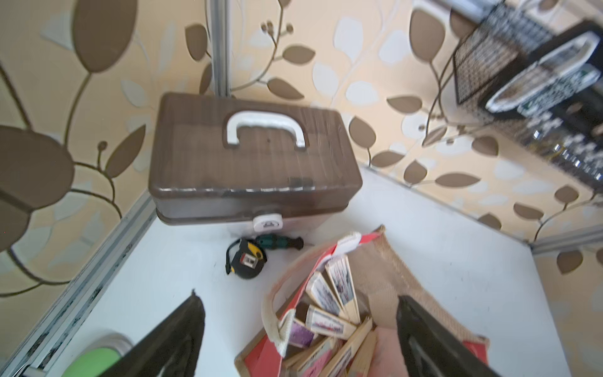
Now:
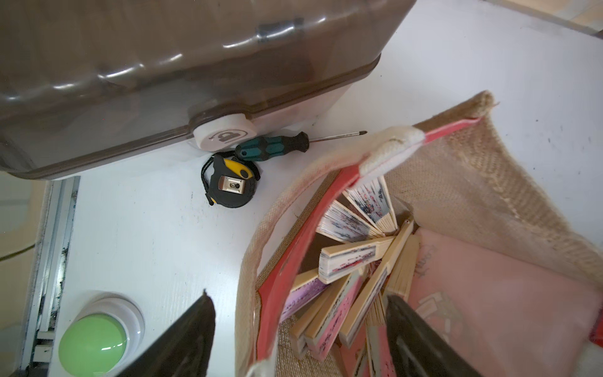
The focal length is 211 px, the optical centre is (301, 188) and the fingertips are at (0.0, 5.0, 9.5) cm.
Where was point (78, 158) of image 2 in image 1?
[191, 218]
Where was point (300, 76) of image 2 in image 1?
[307, 205]
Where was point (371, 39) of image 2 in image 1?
[343, 197]
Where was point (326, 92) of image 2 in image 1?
[317, 215]
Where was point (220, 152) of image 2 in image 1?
[246, 238]
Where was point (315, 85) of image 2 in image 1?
[313, 210]
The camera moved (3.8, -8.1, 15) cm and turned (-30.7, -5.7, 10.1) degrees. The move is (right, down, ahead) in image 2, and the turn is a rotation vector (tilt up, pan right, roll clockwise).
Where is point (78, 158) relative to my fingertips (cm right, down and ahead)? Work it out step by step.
In image 1: (191, 218)
Lens distortion: small
With the camera's turn undone = (191, 218) rotated by (30.7, 5.7, -10.1) degrees = (209, 120)
Shift in x = 209 - 78 = 131 px
Pixels from centre = 209 - 301 = -92 px
Depth = (focal length * move right - pixels from centre * move ahead) / shift = (211 * 3.8 - (-92) * 15) / 131 = (801.8 - (-1380)) / 131 = 2181.8 / 131 = 16.7 cm
Right of the camera: about -17.7 cm
Down from the camera: about -2.2 cm
From the fingertips = (right, down, depth) - fingertips = (-17.7, -2.2, 16.7) - (0.0, 5.0, 9.5) = (-17.7, -7.2, 7.2) cm
Between the fingers? no
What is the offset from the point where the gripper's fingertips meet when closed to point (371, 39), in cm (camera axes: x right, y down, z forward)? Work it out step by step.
In image 1: (343, 197)
Lens distortion: small, but non-square pixels can throw off triangulation
Estimated depth: about 15.3 cm
Right of the camera: about 5.1 cm
Down from the camera: about -10.1 cm
From the fingertips = (right, down, depth) - fingertips = (5.1, -10.1, 15.3) - (0.0, 5.0, 9.5) = (5.1, -15.1, 5.8) cm
Between the fingers? no
